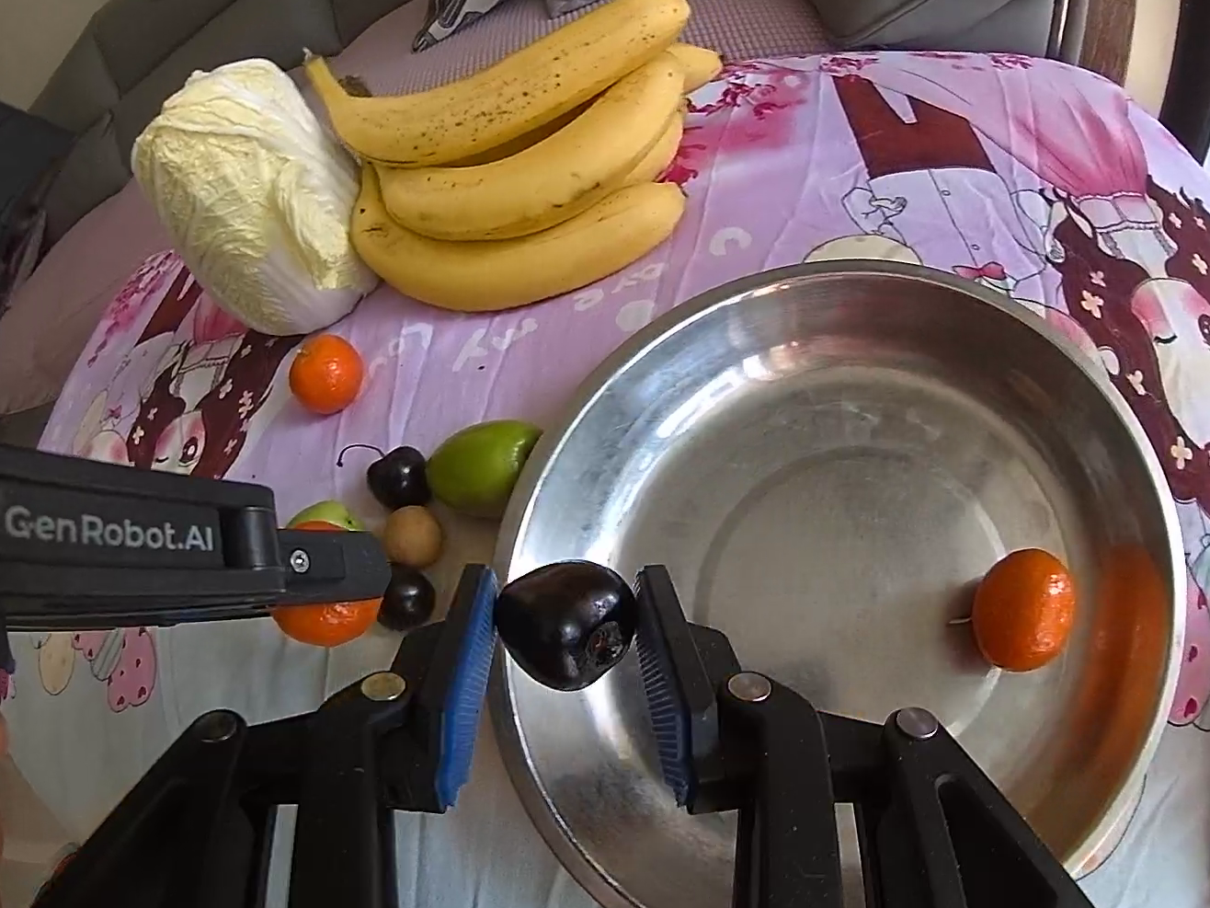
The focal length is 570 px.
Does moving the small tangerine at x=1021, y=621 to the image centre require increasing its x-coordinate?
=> No
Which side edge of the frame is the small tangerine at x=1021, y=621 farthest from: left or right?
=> Left
